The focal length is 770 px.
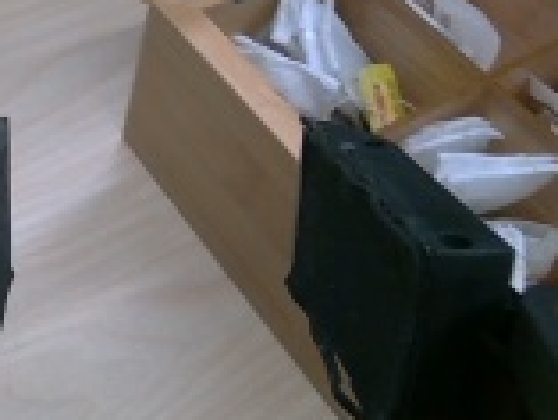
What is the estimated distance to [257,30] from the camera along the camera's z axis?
281 mm

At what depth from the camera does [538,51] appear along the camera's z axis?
287 mm

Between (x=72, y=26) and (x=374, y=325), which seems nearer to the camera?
(x=374, y=325)

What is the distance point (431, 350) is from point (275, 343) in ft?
0.66

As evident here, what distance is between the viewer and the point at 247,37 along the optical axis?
0.914ft

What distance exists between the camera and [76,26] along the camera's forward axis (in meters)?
0.34

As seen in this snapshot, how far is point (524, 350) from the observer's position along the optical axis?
3.06 inches

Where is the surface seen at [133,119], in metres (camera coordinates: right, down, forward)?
(-0.057, -0.035, 0.297)

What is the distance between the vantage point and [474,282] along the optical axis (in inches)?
3.20

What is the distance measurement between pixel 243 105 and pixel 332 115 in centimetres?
4.3

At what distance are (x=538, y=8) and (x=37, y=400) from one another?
0.24m

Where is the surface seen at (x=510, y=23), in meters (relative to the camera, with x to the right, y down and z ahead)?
(0.090, -0.076, 0.334)

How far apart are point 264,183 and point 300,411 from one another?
7.8cm

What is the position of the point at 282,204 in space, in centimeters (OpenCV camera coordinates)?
(0.0, -0.2, 24.5)

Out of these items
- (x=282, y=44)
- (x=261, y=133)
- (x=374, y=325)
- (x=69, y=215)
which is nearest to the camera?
(x=374, y=325)

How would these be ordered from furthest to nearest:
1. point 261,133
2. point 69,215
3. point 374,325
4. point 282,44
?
1. point 69,215
2. point 282,44
3. point 261,133
4. point 374,325

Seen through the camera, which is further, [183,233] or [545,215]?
[183,233]

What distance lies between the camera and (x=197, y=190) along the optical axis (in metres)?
0.28

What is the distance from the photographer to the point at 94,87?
322 millimetres

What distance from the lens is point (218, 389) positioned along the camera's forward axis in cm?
26.5

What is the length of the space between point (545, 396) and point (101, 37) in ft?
0.99

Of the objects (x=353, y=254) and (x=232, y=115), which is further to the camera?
(x=232, y=115)

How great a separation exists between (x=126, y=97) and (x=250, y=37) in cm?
7.1
